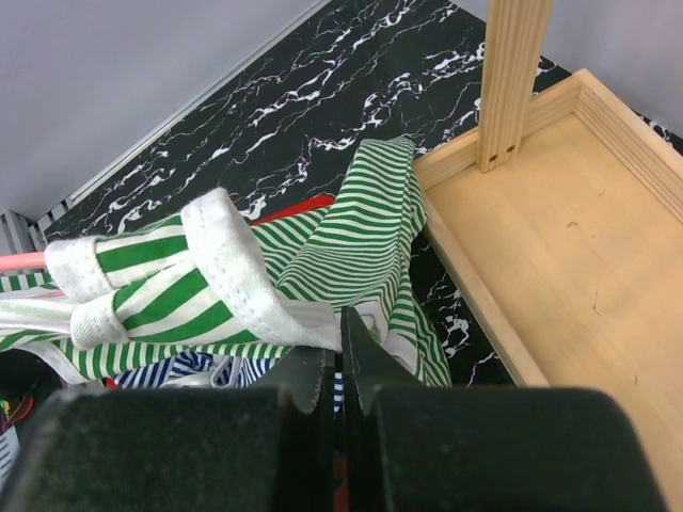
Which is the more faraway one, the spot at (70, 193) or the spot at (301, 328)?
The spot at (70, 193).
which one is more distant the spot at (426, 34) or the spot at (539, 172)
The spot at (426, 34).
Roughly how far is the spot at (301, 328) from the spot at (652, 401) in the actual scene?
Around 39.6 cm.
